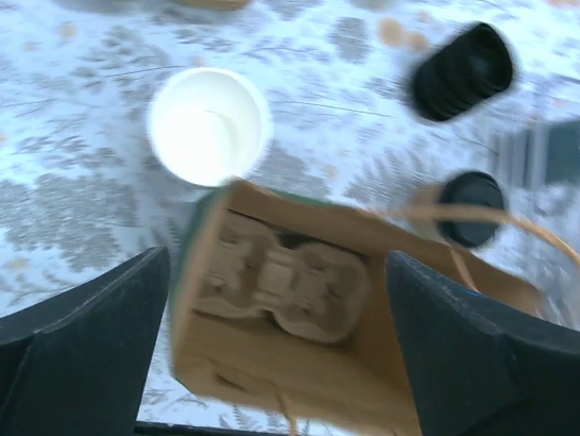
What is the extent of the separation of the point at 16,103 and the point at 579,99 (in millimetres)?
761

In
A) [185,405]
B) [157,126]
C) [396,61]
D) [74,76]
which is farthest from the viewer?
[396,61]

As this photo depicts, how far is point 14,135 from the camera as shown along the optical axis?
41.5cm

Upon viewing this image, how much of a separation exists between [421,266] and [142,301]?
84 mm

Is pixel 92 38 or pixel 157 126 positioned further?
pixel 92 38

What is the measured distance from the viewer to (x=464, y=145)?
577 mm

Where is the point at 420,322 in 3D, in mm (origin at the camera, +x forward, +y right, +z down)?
(116, 36, 29)

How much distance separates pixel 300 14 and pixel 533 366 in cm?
51.9

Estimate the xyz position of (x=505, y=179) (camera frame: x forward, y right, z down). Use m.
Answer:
(0.595, 0.306, -0.055)

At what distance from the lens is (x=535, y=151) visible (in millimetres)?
519

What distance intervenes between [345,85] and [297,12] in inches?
4.19

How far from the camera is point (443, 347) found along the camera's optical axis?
0.327 feet

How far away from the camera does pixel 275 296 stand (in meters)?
0.456

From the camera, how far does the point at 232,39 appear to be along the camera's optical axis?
481mm

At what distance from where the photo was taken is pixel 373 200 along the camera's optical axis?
53.6 centimetres

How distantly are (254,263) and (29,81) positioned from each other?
0.302 m

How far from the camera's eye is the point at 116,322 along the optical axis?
10.5 centimetres

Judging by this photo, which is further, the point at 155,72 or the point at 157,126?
the point at 155,72

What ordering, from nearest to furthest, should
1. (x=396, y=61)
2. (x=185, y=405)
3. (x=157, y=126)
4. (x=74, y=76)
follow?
1. (x=157, y=126)
2. (x=74, y=76)
3. (x=185, y=405)
4. (x=396, y=61)

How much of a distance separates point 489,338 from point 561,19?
2.425 ft

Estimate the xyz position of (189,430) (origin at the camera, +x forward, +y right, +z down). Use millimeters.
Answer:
(472, -114, 241)

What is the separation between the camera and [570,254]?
557mm
